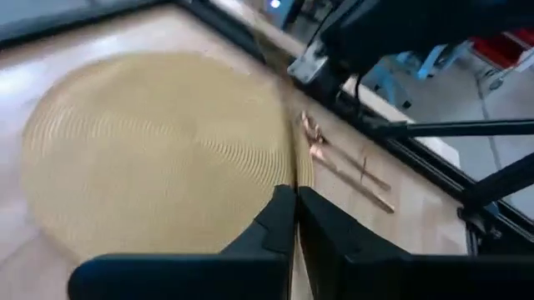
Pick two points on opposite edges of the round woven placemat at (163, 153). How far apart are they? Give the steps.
Physical span ≈ 33.2 cm
Endpoints: (22, 161), (289, 146)
Apparent span = √((289 − 22)² + (161 − 146)²) = 267 px
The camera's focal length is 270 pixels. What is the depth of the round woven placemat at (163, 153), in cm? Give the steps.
Depth = focal length × physical span ÷ apparent span = 270 × 33.2 ÷ 267 = 33.6 cm
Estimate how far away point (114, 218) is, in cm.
28.0
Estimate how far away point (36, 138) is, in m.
0.29
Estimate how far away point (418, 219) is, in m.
0.46
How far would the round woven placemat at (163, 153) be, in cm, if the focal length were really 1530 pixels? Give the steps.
Depth = focal length × physical span ÷ apparent span = 1530 × 33.2 ÷ 267 = 190.2 cm
